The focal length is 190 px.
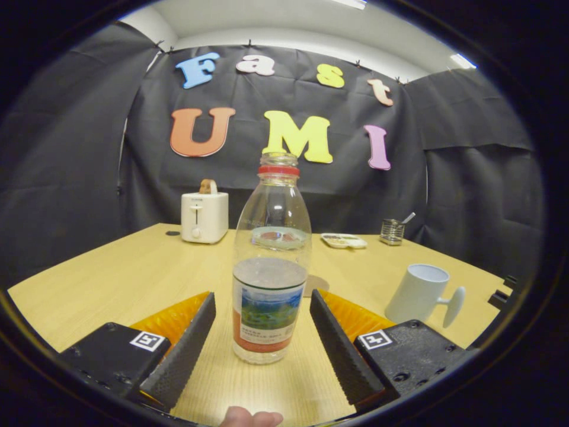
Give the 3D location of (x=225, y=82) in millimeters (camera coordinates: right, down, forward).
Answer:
(-284, -820, 782)

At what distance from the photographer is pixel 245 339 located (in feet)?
0.446

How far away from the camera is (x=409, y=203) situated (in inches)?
40.31

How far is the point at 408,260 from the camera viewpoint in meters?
0.511

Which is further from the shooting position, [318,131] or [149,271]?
[318,131]

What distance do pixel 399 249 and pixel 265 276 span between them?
26.47 inches

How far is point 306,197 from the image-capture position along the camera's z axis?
2.858ft

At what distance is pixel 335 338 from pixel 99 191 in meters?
0.954

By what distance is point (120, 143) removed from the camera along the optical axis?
61.0 centimetres

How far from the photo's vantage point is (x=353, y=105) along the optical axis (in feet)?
3.088

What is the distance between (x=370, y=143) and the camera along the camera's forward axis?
3.101 ft

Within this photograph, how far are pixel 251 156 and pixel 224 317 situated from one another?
2.445ft

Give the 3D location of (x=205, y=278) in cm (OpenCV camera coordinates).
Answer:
(-14.8, 14.3, 33.2)

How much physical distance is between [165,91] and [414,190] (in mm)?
1598

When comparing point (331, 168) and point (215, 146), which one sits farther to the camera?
point (331, 168)

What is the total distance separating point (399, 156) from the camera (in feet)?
3.277

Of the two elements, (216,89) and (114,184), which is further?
(216,89)
